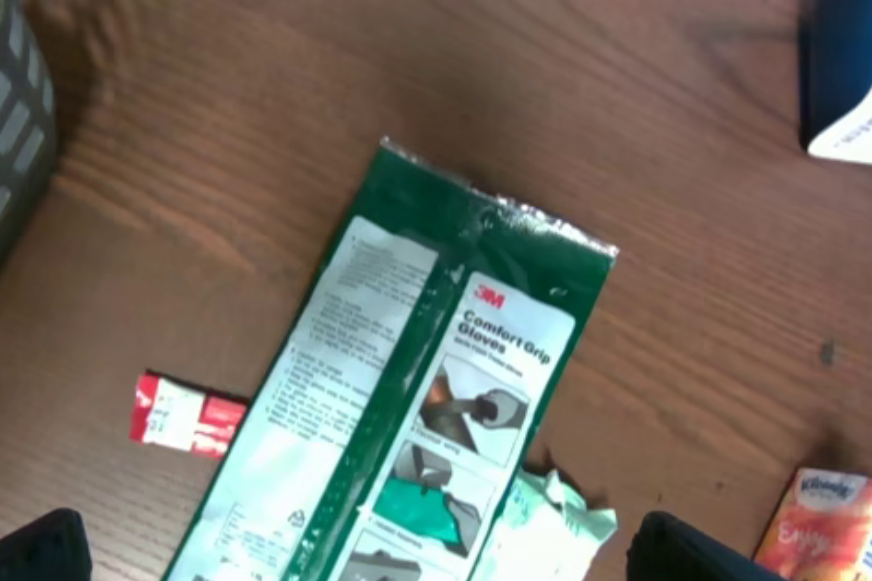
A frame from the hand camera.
Question: If you stood in front of the camera, facing it, which way, left or right, would you turn your head to look straight at the small red packet at column 188, row 415?
Answer: right

Question: After swapping the green glove package at column 319, row 574 with the small red packet at column 188, row 415, is the green glove package at column 319, row 574 on the right or left side of the small red packet at column 188, row 415, as seen by the camera?
Answer: left

